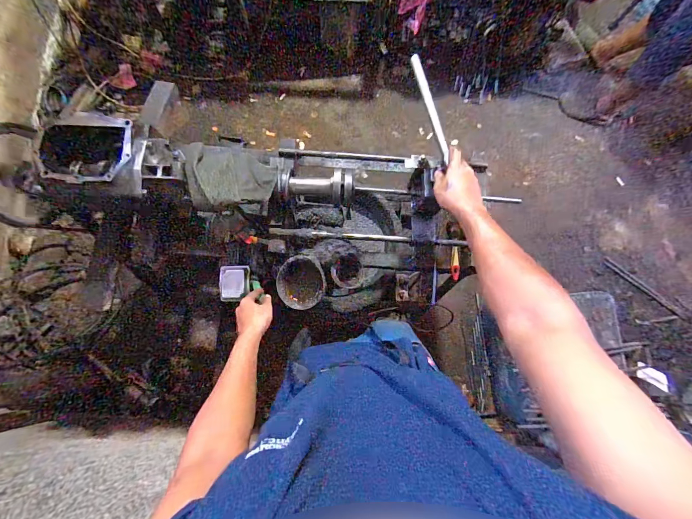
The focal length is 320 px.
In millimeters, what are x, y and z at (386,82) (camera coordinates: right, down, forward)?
(190, -841, 1537)

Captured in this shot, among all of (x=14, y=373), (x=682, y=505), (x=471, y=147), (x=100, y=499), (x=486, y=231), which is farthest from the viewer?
(x=471, y=147)

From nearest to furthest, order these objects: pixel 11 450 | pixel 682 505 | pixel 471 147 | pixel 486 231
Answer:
pixel 682 505 → pixel 486 231 → pixel 11 450 → pixel 471 147

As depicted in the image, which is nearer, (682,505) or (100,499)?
(682,505)

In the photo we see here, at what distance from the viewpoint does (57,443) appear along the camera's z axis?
110.7 centimetres

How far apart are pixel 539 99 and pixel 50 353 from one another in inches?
98.31

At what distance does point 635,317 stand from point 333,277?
5.219ft

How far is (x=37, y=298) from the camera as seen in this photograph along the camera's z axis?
134.5 centimetres

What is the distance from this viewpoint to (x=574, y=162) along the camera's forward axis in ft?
5.238

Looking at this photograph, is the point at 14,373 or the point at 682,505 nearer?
the point at 682,505

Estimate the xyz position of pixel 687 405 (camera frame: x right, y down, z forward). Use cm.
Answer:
(150.8, 64.7, 143.2)

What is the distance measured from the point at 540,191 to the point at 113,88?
6.792ft

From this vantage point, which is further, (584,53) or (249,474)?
(584,53)

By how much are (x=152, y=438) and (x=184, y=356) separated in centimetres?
30.0

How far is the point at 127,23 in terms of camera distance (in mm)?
1449

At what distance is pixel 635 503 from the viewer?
230mm

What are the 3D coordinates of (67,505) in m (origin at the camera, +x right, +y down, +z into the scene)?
(-0.651, 0.575, 0.758)

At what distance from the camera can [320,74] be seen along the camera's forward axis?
1593mm

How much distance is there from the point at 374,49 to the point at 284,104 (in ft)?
1.594

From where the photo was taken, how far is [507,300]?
402 millimetres

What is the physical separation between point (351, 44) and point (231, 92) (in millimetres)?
606

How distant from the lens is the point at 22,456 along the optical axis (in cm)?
99.0

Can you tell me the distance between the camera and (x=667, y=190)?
175.8cm
